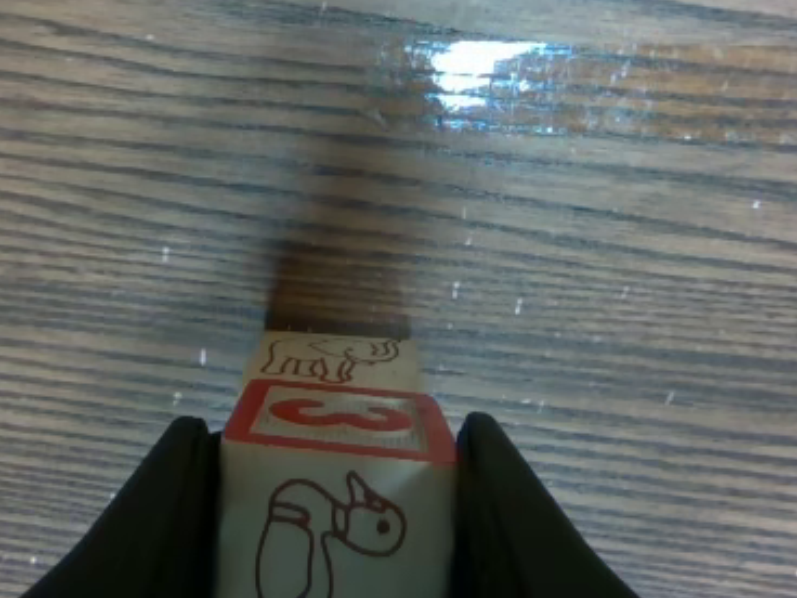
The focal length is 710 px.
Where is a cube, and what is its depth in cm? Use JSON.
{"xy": [338, 451], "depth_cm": 8.2}
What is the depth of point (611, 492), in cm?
14.4
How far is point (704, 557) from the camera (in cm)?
14.4
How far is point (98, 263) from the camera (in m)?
0.146
